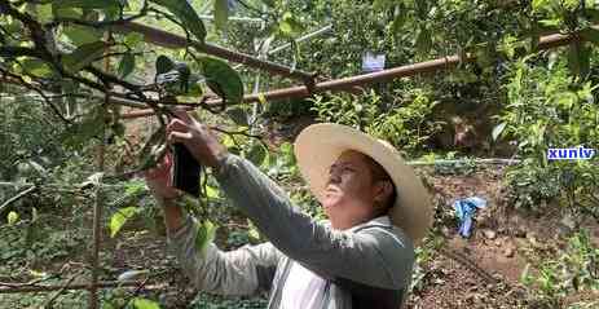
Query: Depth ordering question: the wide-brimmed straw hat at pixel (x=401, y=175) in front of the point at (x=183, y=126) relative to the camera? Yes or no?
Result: No
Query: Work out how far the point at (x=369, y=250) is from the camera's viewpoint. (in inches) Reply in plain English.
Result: In camera coordinates, the point at (x=369, y=250) has a depth of 96.1 in.
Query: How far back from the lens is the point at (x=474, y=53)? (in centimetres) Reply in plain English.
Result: The z-distance from the camera to the point at (x=474, y=53) is 273.9 cm.
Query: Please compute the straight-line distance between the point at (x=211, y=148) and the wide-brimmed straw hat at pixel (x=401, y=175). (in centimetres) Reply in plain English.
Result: Measured in 3D, the distance from the point at (x=211, y=148) to the wide-brimmed straw hat at pixel (x=401, y=175) is 71.4 cm.
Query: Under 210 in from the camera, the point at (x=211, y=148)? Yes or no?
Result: Yes
